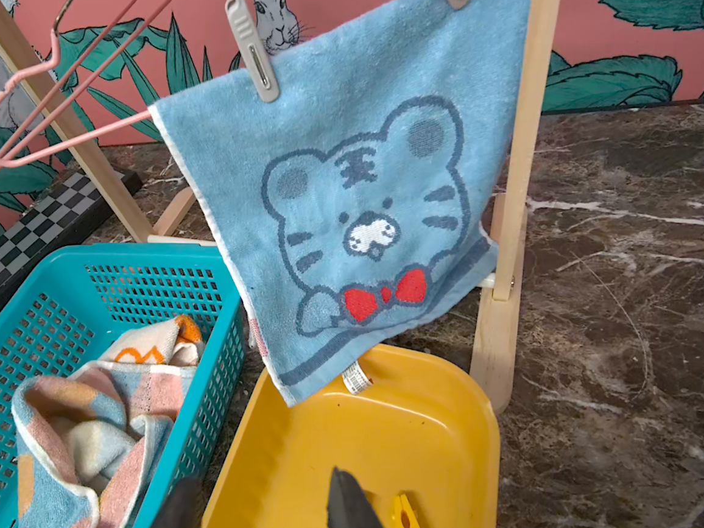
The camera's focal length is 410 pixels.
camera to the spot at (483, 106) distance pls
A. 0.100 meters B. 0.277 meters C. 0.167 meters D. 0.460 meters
B
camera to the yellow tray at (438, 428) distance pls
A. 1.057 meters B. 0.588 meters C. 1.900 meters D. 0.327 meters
D
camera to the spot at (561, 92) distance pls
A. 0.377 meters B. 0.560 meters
B
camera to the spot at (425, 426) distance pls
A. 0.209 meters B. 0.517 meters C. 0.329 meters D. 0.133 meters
C
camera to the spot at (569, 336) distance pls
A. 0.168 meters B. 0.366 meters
B
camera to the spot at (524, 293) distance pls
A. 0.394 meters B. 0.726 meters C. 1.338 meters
A
